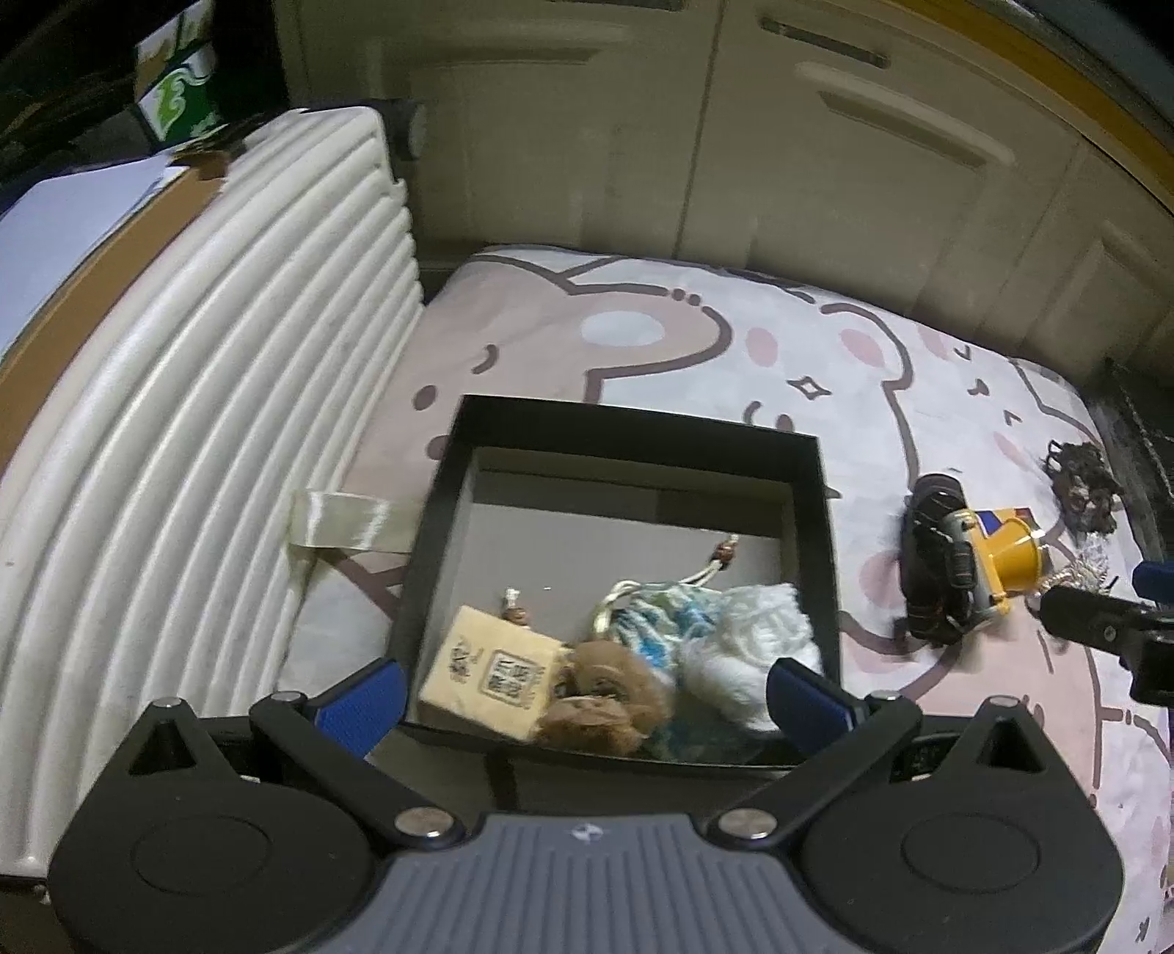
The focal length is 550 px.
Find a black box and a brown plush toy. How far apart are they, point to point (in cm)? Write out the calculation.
Black box: pixel (556, 501), depth ≈ 33.2 cm
Brown plush toy: pixel (609, 700), depth ≈ 22.0 cm
Offset in the image plane ≈ 9.3 cm
Depth offset = 33.2 - 22.0 = 11.2 cm
Total distance = √(offset in the image plane² + depth offset²) = √(9.3² + 11.2²) = 14.6 cm
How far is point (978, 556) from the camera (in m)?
0.274
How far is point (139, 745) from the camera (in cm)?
6.6
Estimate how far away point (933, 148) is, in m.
0.311
